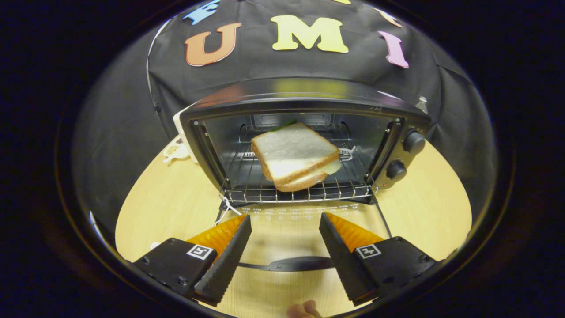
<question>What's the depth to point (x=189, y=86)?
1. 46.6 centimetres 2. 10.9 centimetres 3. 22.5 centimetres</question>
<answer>1.</answer>
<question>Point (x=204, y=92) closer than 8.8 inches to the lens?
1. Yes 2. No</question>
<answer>2.</answer>
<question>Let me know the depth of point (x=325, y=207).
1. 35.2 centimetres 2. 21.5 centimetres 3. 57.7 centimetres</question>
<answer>2.</answer>
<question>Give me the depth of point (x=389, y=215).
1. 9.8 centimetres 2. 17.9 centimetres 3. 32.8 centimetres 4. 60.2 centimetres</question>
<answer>2.</answer>
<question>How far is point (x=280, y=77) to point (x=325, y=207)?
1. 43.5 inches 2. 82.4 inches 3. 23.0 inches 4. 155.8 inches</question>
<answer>3.</answer>
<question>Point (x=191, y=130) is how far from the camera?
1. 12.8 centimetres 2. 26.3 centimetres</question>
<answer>1.</answer>
